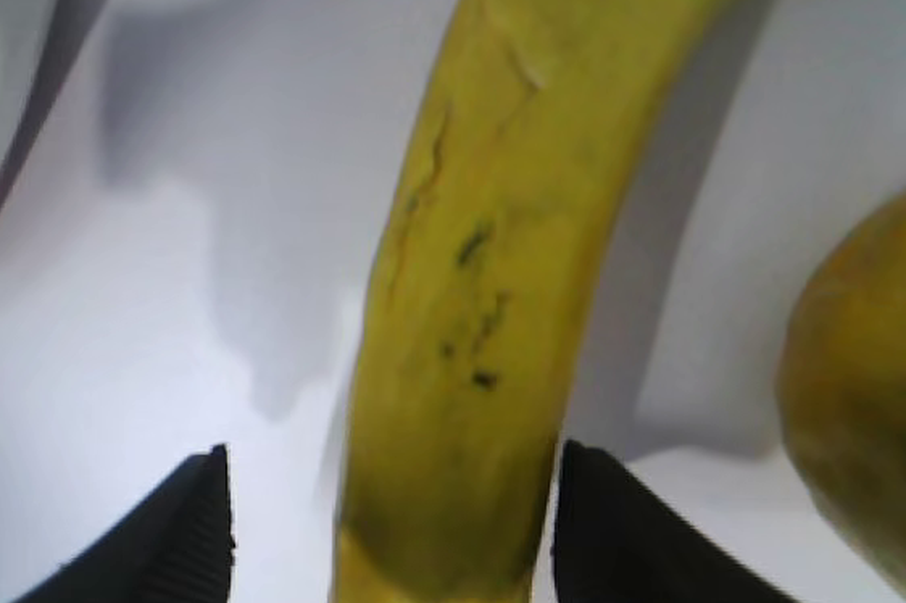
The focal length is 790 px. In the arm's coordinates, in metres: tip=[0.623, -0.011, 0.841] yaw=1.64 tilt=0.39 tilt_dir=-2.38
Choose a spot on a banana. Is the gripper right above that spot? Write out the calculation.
Banana: at (552, 74)
Going straight down, the gripper lands at: (389, 502)
Offset right in the picture ≈ 0.023 m
Offset up in the picture ≈ 0.061 m
Picture right, in the arm's axes = (cos(yaw), sin(yaw)) = (cos(1.64), sin(1.64)) = (-0.069, 0.998)
Picture up, in the arm's axes = (-sin(yaw), cos(yaw)) = (-0.998, -0.069)
Move = offset right × picture right + offset up × picture up = 0.023 × (-0.069, 0.998) + 0.061 × (-0.998, -0.069) = (-0.062, 0.019) m
Target = tip + move = (0.623, -0.011) + (-0.062, 0.019) = (0.561, 0.008) m
Distance to move = √((-0.062)² + 0.019²) = 0.065 m
Lined up (within 0.02 m)? 0.065 ≥ 0.02, so no
